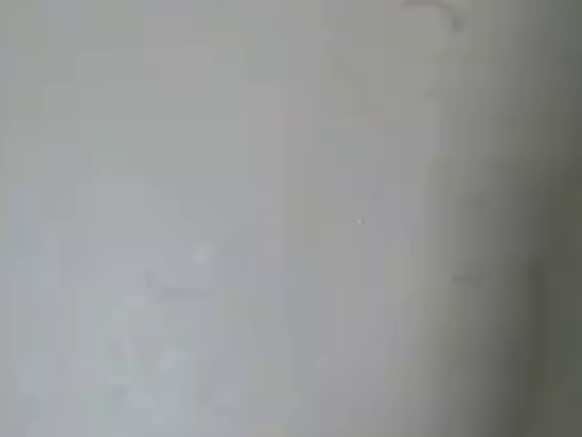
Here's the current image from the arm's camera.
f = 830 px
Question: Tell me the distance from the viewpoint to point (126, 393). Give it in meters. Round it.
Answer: From the lens, point (126, 393) is about 0.59 meters away.

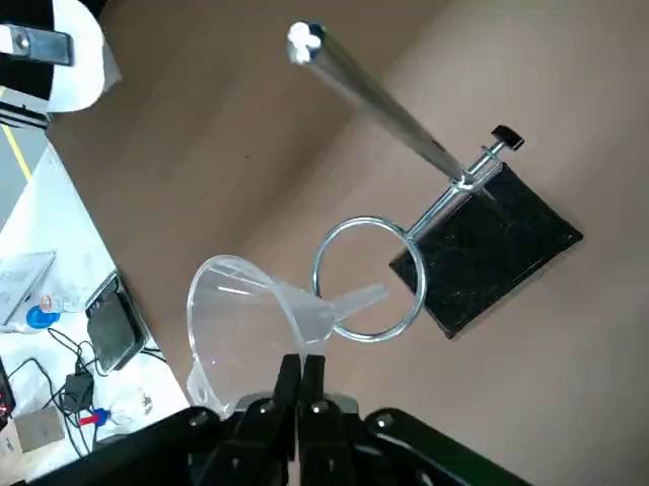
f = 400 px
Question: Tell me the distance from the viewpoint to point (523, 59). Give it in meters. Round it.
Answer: From the lens, point (523, 59) is about 0.50 meters away.

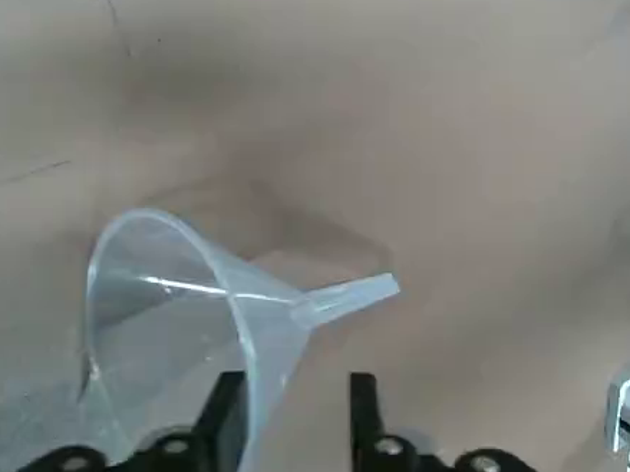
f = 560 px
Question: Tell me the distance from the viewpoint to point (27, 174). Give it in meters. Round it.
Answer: From the lens, point (27, 174) is about 0.17 meters away.

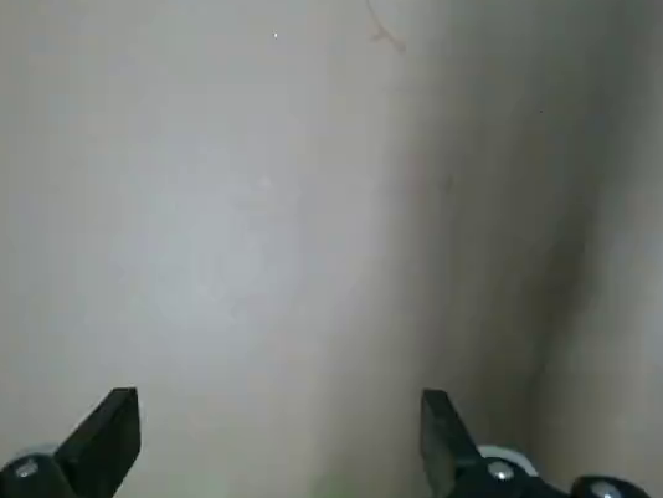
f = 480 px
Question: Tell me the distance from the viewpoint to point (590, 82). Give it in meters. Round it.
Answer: From the lens, point (590, 82) is about 0.58 meters away.

